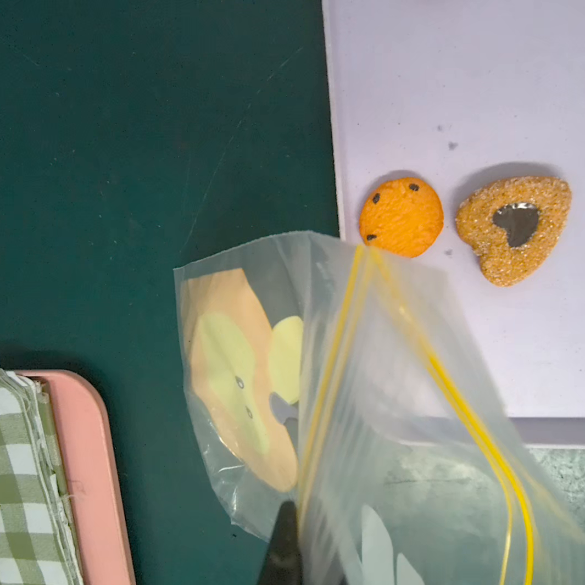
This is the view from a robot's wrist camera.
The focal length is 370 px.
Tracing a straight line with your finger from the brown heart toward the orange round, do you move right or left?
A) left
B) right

A)

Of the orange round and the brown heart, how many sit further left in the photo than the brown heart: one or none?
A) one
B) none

A)

